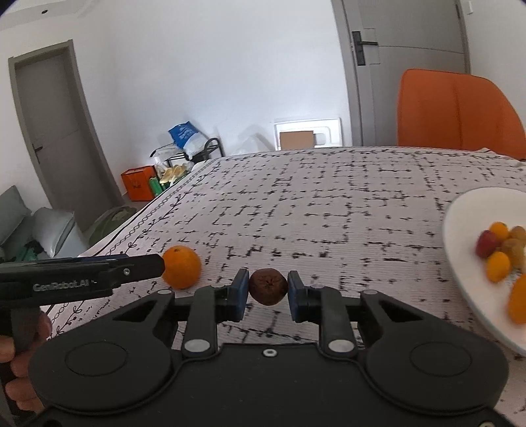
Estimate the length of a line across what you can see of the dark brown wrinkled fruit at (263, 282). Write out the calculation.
Real span ≈ 2.0 cm
Edge pixels: (253, 272), (281, 299)
Span in pixels = √((281 − 253)² + (299 − 272)²) = 39 px
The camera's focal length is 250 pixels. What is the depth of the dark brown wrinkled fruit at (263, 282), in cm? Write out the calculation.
Distance = focal length × real span / span in pixels = 250 × 2.0 / 39 = 12.8 cm
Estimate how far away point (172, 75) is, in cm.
164.8
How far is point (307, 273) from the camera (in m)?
0.207
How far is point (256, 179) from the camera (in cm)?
39.0
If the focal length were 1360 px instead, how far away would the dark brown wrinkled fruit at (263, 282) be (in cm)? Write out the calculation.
Distance = focal length × real span / span in pixels = 1360 × 2.0 / 39 = 69.7 cm
